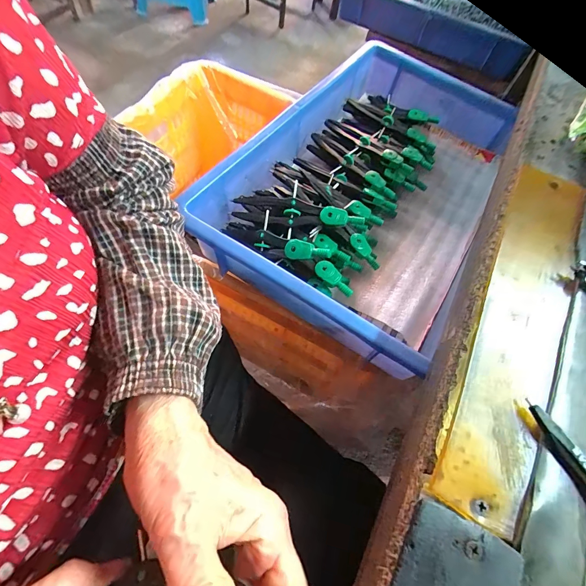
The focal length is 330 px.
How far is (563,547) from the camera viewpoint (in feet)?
0.510

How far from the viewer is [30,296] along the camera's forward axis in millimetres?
162

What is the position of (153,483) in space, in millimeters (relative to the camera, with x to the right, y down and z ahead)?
(-65, 89, 154)

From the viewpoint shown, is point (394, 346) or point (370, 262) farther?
point (370, 262)

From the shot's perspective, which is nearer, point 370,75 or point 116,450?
point 116,450

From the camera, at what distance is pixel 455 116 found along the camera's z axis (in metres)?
0.502

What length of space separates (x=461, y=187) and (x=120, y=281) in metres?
0.465

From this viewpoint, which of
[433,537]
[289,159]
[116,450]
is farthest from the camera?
[289,159]

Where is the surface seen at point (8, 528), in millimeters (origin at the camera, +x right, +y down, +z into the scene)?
(-156, 129, 181)

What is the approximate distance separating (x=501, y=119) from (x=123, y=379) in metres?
0.587

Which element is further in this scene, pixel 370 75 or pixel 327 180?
pixel 370 75

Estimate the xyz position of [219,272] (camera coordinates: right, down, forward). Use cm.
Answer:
(-7.9, -2.2, 35.5)

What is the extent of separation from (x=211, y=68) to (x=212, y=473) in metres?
0.640

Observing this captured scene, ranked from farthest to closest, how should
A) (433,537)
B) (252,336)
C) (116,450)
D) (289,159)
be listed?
1. (252,336)
2. (289,159)
3. (116,450)
4. (433,537)

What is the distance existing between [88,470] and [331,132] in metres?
0.458

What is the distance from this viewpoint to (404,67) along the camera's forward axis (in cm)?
50.1

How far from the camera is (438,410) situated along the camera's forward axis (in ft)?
0.631

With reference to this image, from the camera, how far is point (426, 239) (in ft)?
1.367

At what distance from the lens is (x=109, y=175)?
23.9cm

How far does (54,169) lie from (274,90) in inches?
17.55

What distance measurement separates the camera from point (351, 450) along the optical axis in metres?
0.345

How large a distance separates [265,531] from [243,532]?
0.41 inches

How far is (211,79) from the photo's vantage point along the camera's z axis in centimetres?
58.0
